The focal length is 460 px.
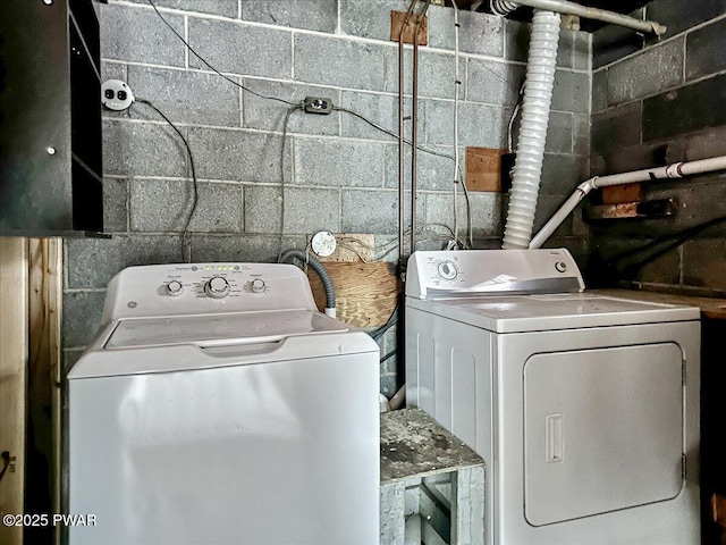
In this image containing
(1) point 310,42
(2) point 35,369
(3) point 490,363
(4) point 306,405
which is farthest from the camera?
(1) point 310,42

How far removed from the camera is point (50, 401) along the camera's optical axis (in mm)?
1485

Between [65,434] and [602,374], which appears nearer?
[602,374]

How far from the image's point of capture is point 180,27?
1.68 metres

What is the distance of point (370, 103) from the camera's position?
1903mm

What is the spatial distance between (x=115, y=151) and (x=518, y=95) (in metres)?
1.70

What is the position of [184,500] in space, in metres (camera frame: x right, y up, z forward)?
(-0.36, -0.46, 0.93)

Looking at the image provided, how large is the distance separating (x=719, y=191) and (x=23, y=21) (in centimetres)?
219

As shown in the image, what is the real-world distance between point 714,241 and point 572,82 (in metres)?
0.99

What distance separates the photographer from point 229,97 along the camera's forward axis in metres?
1.73

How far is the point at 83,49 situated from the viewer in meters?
1.29

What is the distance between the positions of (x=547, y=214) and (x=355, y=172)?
96 centimetres

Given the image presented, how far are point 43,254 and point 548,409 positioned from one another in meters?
1.61

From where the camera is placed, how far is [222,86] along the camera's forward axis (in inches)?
67.9

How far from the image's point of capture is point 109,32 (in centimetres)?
161

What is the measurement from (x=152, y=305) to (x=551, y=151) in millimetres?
1856

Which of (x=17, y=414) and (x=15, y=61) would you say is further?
(x=17, y=414)

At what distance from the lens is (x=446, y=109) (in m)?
2.00

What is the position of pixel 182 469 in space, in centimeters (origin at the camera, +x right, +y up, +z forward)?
(-36, -39, 92)

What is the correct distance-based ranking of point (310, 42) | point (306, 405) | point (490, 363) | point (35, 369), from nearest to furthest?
point (306, 405)
point (490, 363)
point (35, 369)
point (310, 42)

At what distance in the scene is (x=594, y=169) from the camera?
2.24 meters

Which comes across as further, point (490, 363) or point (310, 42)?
point (310, 42)

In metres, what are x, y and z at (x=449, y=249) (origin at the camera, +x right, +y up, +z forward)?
(0.38, 0.10, 2.00)
